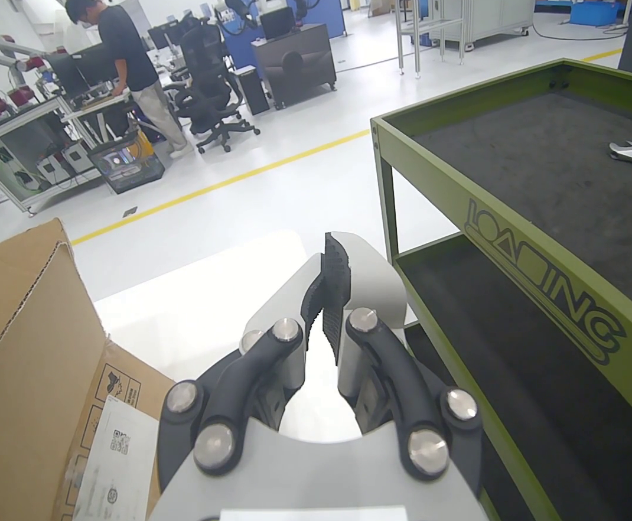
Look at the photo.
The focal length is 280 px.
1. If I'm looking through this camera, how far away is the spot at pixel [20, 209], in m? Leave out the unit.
2.71
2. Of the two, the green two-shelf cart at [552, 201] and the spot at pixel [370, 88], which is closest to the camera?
green two-shelf cart at [552, 201]
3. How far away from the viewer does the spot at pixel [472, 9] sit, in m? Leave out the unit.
2.50
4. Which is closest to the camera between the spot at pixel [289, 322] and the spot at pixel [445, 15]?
spot at pixel [289, 322]
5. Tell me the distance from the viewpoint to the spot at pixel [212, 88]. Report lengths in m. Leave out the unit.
2.45
